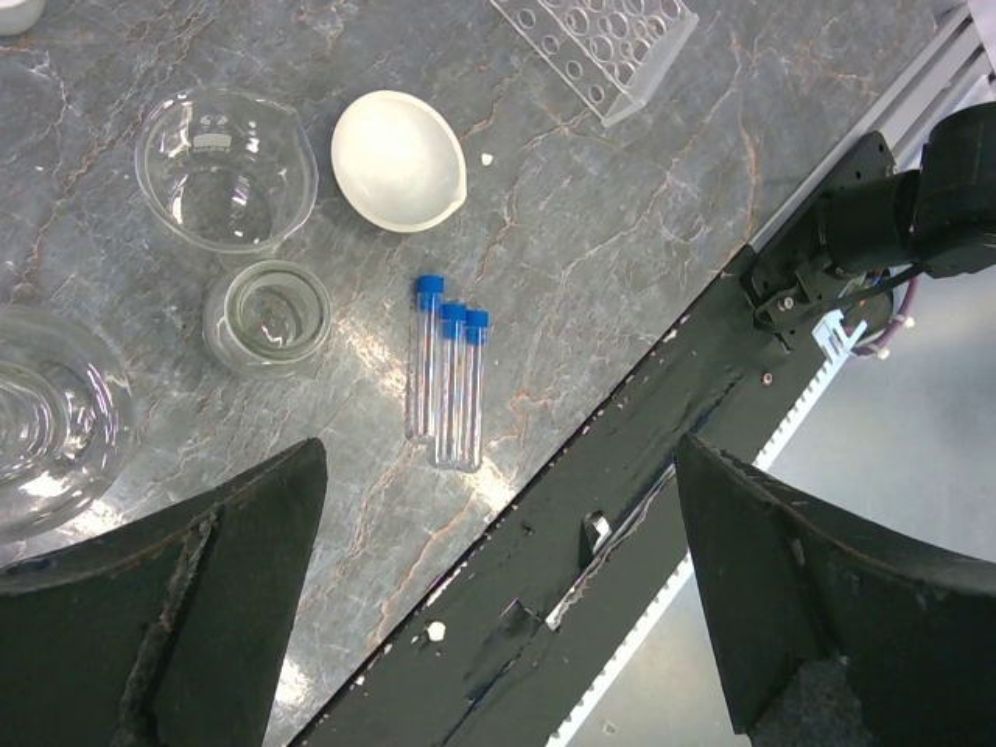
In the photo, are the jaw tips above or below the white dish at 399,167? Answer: Below.
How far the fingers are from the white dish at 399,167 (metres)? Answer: Roughly 0.193 metres.
